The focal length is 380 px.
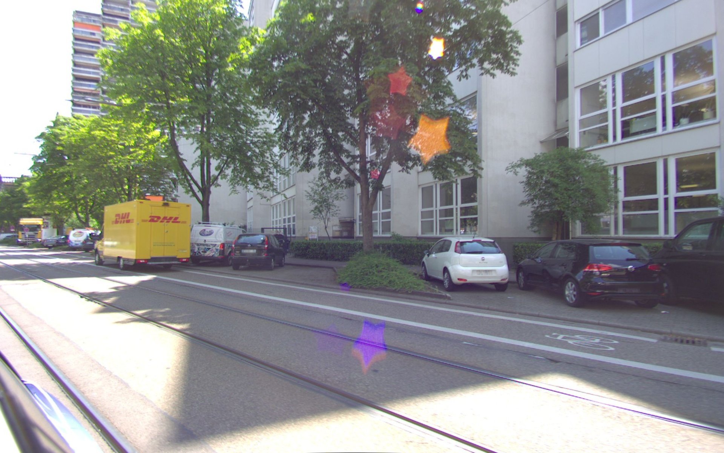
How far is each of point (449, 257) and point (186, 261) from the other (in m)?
11.3

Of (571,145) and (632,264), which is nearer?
(632,264)

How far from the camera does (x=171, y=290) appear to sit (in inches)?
405

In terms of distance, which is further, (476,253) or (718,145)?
(718,145)

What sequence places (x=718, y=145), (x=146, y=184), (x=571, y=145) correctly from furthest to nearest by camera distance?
(x=146, y=184)
(x=571, y=145)
(x=718, y=145)

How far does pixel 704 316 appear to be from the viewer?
7190 mm

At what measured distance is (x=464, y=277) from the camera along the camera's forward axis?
978 centimetres

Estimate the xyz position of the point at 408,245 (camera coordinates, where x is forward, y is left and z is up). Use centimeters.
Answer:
(1796, -248, -93)

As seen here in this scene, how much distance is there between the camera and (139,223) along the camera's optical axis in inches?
579

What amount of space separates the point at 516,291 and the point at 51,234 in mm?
60807

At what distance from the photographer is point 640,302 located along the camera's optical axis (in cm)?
776

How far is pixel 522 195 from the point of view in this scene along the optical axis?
1789 cm

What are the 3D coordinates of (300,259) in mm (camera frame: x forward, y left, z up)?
(23470, 3505, -2068)

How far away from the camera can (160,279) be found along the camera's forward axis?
1315 centimetres

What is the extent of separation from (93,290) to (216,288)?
10.2 ft

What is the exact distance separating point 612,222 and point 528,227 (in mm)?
3408

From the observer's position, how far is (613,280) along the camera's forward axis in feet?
24.7

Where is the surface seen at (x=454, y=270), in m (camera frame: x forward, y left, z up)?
(9.91, -2.59, -1.15)

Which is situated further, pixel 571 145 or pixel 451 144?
pixel 571 145

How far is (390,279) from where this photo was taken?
10.3 m

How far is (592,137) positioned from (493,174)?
16.3 ft

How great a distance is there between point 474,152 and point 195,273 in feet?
39.6

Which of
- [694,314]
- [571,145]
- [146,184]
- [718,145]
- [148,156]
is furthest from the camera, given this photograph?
[146,184]
